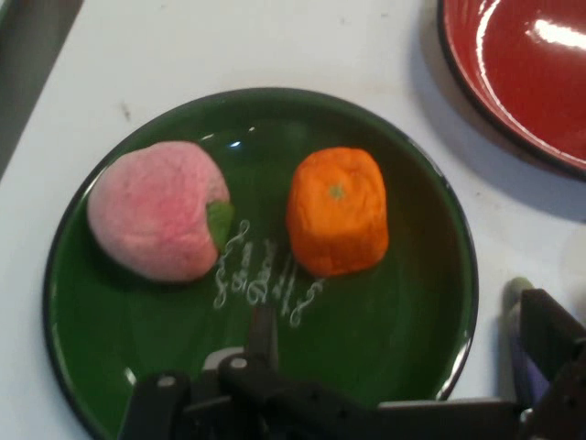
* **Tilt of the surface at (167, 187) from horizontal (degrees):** 9°
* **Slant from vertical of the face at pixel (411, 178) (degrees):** 32°
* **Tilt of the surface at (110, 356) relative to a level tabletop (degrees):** 41°
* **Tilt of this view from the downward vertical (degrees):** 25°
